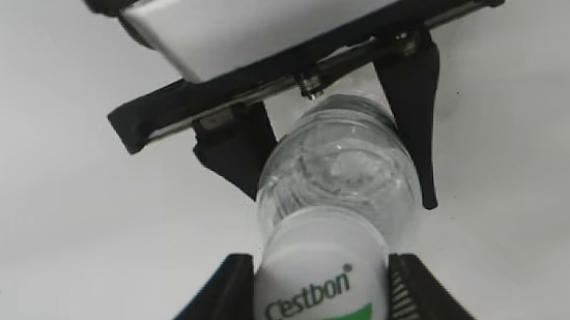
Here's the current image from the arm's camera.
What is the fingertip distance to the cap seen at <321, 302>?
1.9 cm.
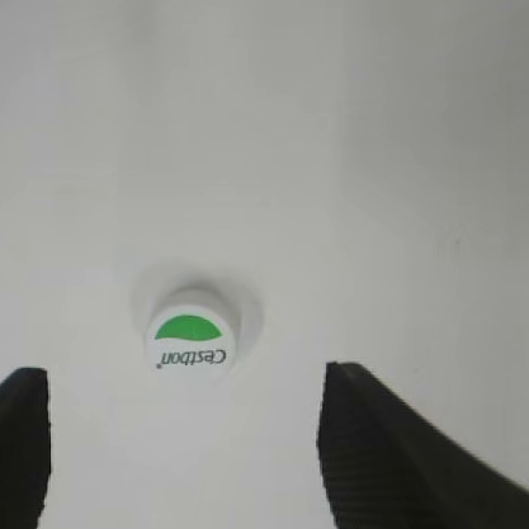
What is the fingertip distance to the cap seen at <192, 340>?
6.2 cm.
